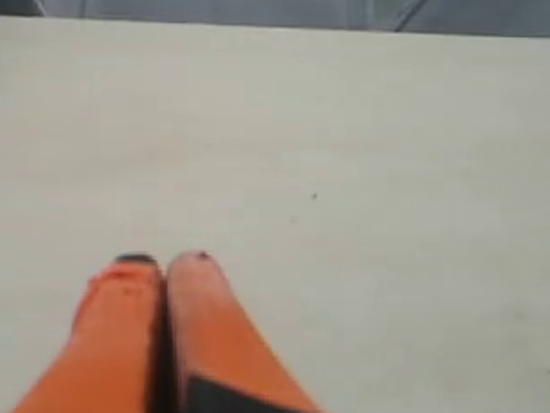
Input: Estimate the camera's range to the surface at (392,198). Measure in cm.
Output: I'd say 49.9 centimeters.
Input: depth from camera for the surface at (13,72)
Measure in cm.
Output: It's 57.8 centimeters away.
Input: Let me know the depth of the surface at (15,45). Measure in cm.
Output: It's 61.1 centimeters away.
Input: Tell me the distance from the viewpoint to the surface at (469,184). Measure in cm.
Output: It's roughly 51.9 centimeters from the lens.
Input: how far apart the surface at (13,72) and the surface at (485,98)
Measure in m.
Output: Straight line: 0.319 meters.
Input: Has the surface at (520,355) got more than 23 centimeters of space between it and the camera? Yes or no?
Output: Yes
